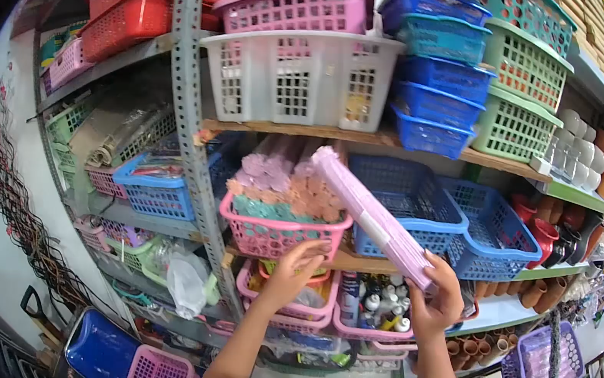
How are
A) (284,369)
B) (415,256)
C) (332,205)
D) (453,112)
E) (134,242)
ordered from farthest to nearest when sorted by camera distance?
(284,369) → (134,242) → (332,205) → (453,112) → (415,256)

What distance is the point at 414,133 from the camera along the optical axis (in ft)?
1.079

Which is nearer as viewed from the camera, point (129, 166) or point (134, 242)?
point (129, 166)

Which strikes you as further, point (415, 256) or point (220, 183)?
point (220, 183)

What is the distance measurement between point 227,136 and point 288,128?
0.359 metres

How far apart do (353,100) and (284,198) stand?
0.307m

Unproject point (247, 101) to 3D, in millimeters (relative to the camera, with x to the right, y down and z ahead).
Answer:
(-98, -157, 393)

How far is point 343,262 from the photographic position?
1.952 feet

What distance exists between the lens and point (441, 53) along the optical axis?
233mm

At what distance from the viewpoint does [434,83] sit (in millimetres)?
270

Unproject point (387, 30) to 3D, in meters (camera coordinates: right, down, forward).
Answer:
(0.188, -0.368, 0.425)

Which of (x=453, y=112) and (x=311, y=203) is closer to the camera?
(x=453, y=112)

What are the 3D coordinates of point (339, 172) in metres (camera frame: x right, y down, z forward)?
(0.062, -0.028, 0.387)

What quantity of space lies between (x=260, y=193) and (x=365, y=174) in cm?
45.5

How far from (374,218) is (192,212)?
1.488 feet

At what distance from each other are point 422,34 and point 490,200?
802 millimetres

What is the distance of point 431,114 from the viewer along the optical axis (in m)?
0.305

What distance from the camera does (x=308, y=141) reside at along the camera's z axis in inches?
27.44

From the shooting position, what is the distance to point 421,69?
0.285m

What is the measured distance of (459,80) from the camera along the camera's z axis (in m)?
0.257

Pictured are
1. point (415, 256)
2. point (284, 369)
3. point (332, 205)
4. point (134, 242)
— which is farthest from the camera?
point (284, 369)

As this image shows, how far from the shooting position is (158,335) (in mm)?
1130

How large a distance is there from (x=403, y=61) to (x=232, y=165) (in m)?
0.598
